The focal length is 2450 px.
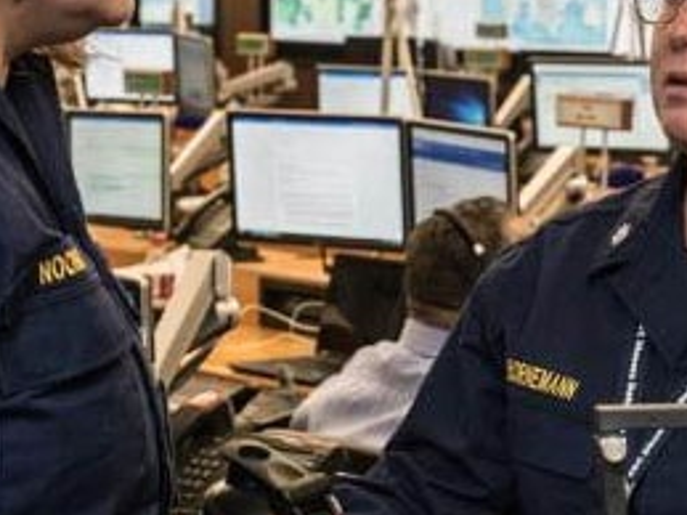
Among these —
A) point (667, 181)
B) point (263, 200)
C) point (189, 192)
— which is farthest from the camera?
point (189, 192)

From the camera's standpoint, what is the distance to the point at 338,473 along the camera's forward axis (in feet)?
7.23

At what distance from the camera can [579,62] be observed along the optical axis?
26.4 ft

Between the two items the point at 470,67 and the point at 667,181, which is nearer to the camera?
the point at 667,181

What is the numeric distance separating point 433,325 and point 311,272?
2237 millimetres

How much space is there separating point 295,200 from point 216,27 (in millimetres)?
7914

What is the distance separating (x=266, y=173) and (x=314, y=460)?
4.46 metres

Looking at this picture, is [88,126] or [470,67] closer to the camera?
[88,126]

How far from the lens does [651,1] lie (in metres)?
2.43

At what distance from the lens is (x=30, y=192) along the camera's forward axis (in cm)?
159

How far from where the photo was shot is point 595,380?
202 cm

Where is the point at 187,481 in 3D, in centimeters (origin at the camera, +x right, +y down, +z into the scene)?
(-22, 31, 345)

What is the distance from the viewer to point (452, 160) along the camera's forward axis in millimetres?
5928

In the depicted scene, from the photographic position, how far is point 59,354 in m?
1.53

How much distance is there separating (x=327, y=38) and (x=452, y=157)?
295 inches

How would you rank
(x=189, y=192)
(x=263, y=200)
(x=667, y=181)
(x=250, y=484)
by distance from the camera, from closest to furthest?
(x=250, y=484), (x=667, y=181), (x=263, y=200), (x=189, y=192)

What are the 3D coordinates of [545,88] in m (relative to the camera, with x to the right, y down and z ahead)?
(0.67, -0.56, 8.06)

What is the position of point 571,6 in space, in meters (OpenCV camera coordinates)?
(1.09, -1.20, 11.69)

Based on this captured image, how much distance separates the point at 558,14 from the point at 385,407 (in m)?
7.86

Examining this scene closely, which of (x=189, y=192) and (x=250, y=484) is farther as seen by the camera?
(x=189, y=192)

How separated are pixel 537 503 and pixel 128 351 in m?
0.57

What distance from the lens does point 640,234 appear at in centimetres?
206

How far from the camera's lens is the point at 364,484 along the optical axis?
2.18 m
